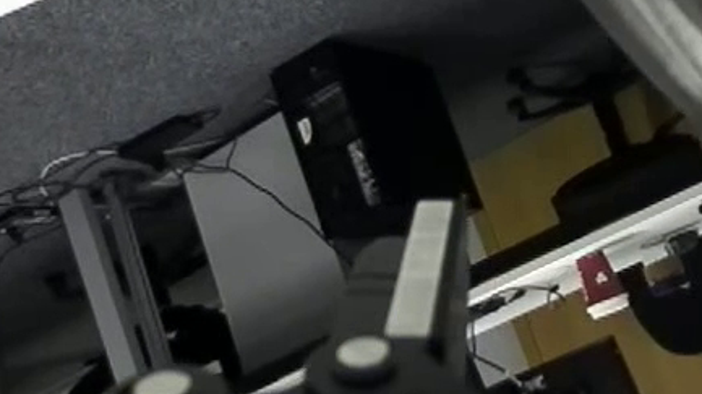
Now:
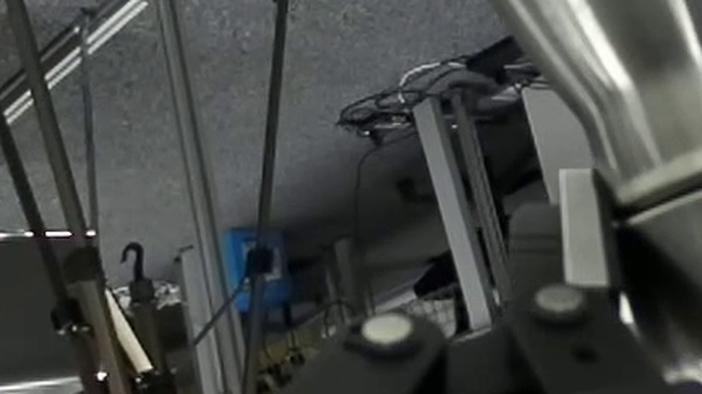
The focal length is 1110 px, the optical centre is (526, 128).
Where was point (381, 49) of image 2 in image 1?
[15, 141]
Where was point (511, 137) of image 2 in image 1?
[174, 223]
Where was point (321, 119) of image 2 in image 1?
out of view
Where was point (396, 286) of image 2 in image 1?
[42, 391]
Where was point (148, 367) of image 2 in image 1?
out of view
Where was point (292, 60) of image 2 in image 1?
out of view
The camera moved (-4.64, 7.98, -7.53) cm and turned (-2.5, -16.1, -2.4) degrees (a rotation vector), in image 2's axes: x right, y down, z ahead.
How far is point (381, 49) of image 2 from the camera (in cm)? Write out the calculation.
Match in image 1: (15, 141)
Lens distortion: small
Corrected for the turn = (15, 141) rotated by (2.5, 16.1, 2.4) degrees = (358, 80)
Disparity in y = 80 − 49 = 31 px
Pixels from centre = 80 − 128 = -48 px
Depth = (focal length × move down − pixels from centre × move ahead) / disparity = (1110 × 7.98 − (-48) × (-7.53)) / 31 = (8857.8 − 361.44) / 31 = 8496.36 / 31 = 274.1 cm
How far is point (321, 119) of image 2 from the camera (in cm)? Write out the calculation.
Match in image 1: out of view, so can't triangulate
Depth by eye ≈ 312.9 cm
